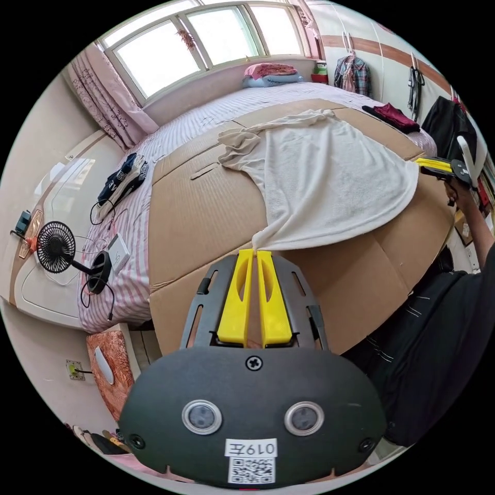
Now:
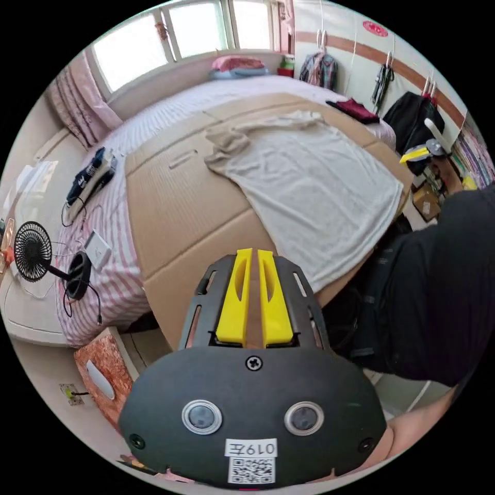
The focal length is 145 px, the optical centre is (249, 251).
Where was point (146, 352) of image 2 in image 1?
[151, 351]
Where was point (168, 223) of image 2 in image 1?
[180, 238]
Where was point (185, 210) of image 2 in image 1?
[198, 227]
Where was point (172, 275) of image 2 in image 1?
[175, 293]
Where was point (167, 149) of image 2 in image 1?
[192, 159]
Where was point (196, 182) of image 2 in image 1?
[212, 197]
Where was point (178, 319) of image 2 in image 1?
[173, 337]
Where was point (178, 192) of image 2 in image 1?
[194, 206]
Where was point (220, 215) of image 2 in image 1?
[231, 237]
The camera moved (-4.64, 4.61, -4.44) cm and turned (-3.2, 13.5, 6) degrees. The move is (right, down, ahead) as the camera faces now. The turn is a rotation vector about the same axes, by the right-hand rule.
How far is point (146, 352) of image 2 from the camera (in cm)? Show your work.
Same point in image 1: (151, 351)
Lens distortion: too large to triangulate
Depth by eye ≈ 40.1 cm
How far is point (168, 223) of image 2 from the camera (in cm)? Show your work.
Same point in image 1: (180, 238)
Lens distortion: too large to triangulate
Depth by eye ≈ 34.0 cm
